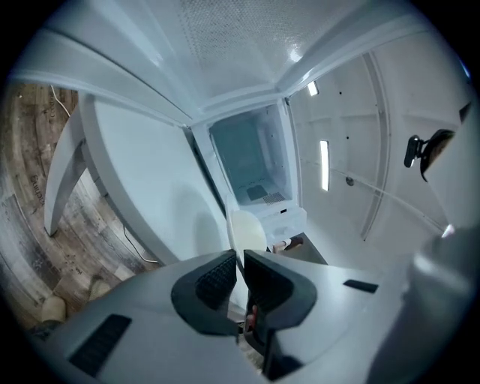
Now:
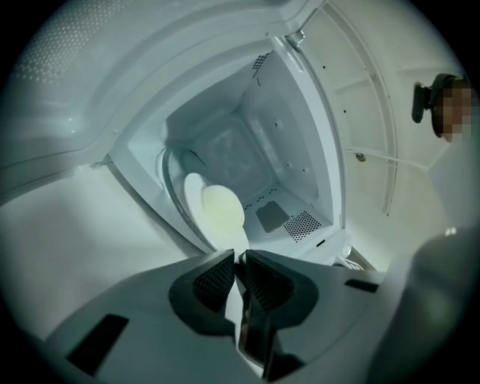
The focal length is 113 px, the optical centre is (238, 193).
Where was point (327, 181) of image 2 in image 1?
[288, 170]
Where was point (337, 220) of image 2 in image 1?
[294, 197]
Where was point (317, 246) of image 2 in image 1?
[281, 212]
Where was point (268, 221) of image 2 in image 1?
[254, 195]
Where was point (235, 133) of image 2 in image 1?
[246, 134]
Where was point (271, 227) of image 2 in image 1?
[255, 198]
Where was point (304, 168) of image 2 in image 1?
[282, 165]
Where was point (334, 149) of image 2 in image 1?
[294, 154]
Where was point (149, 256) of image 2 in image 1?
[197, 178]
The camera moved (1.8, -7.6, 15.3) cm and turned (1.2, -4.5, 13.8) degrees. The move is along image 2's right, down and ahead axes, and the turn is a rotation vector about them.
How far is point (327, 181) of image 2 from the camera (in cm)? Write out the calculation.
Same point in image 1: (288, 170)
Lens distortion: too large to triangulate
Depth ≈ 13.9 cm
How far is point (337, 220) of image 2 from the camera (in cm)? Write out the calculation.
Same point in image 1: (294, 197)
Lens distortion: too large to triangulate
Depth ≈ 17.2 cm
